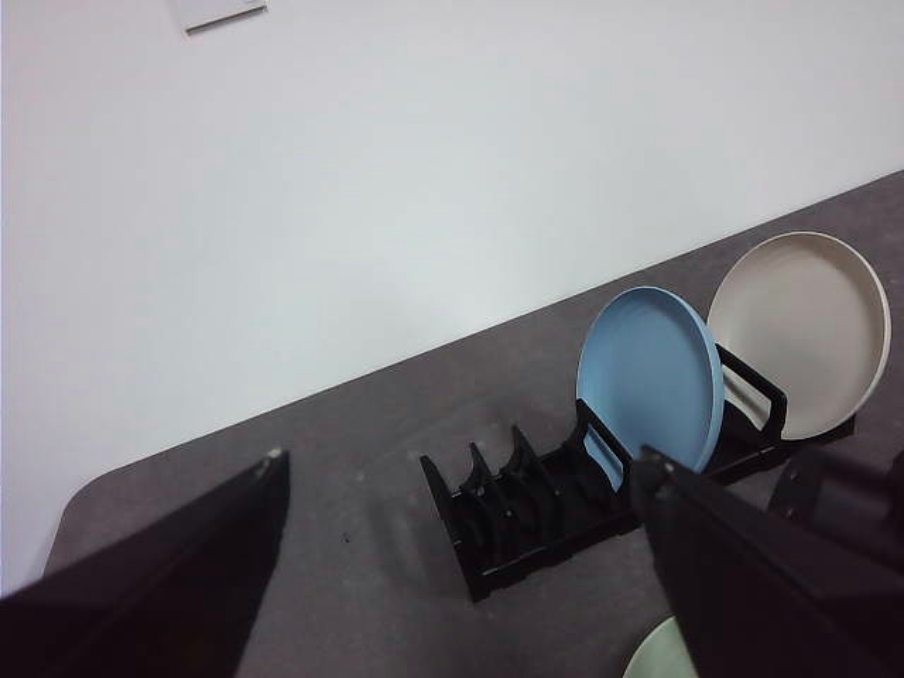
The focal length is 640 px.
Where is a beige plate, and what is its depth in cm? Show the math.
Position in the image: (805, 332)
Edge pixels: (755, 246), (862, 405)
Size in pixels = √((862 - 755)² + (405 - 246)²) = 192 px
Real size ≈ 18.7 cm
Distance from the camera = focal length × real size / size in pixels = 640 × 18.7 / 192 = 62.3 cm
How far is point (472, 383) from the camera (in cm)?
83.6
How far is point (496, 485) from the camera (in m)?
0.633
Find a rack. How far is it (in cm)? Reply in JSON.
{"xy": [530, 510], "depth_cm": 62.0}
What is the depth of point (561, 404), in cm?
75.9
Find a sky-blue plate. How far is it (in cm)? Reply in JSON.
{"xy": [650, 367], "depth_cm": 61.4}
